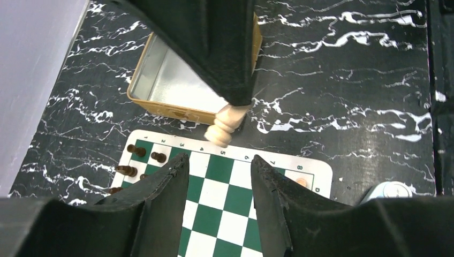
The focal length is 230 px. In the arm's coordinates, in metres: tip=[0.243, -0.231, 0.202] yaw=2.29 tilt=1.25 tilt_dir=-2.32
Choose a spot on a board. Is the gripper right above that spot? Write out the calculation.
Board: at (219, 230)
Going straight down, the gripper lands at: (260, 189)
Error right in the picture: about -0.059 m
Error up in the picture: about -0.052 m
Picture right, in the arm's axes = (cos(yaw), sin(yaw)) = (cos(2.29), sin(2.29)) = (-0.659, 0.752)
Picture up, in the arm's axes = (-sin(yaw), cos(yaw)) = (-0.752, -0.659)
Move = error right * picture right + error up * picture up = -0.059 * (-0.659, 0.752) + (-0.052) * (-0.752, -0.659) = (0.078, -0.010) m
Target = tip + move = (0.243, -0.231) + (0.078, -0.010) = (0.321, -0.241) m
Length of the move = sqrt(0.078^2 + (-0.010)^2) = 0.079 m
Lined up (within 0.02 m)? 0.079 >= 0.02, so no
